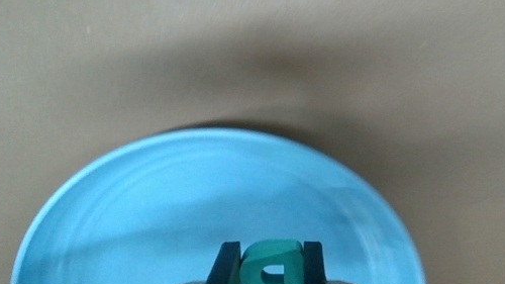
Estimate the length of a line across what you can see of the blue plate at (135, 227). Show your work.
True span ≈ 16.7 cm
Edges: (20, 249), (388, 206)
Span in pixels = sqrt((388 - 20)^2 + (249 - 206)^2) = 371 px
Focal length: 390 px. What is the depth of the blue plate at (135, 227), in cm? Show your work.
Distance from the camera = focal length * true span / span in pixels = 390 * 16.7 / 371 = 17.6 cm
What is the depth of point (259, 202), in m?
0.194
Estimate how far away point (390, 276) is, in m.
0.196
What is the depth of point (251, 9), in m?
0.180
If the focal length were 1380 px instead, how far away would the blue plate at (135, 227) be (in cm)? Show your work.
Distance from the camera = focal length * true span / span in pixels = 1380 * 16.7 / 371 = 62.1 cm
